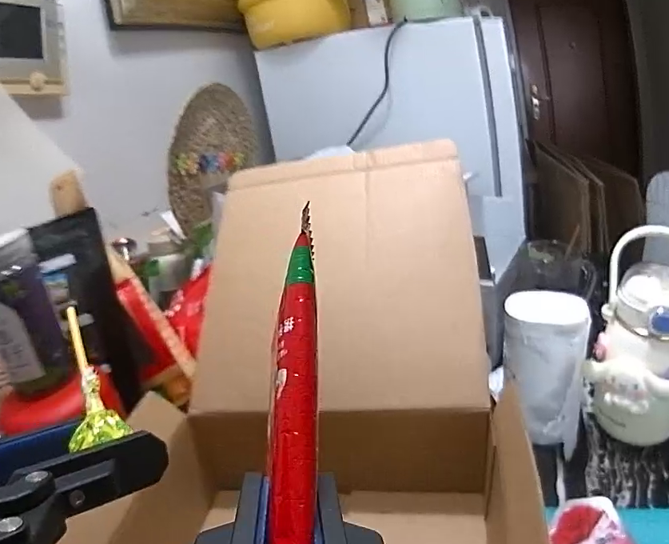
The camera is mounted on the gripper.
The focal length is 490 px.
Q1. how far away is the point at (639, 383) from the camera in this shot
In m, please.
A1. Roughly 0.348 meters from the viewpoint.

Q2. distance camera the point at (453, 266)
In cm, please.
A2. Roughly 37.9 centimeters.

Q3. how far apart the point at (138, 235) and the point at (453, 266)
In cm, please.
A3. 54.6 centimeters or so.

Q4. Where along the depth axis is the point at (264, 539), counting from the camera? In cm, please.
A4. It's 8.2 centimeters away.

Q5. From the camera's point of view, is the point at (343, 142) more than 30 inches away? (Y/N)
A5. Y

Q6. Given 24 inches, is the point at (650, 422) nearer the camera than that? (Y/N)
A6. Y

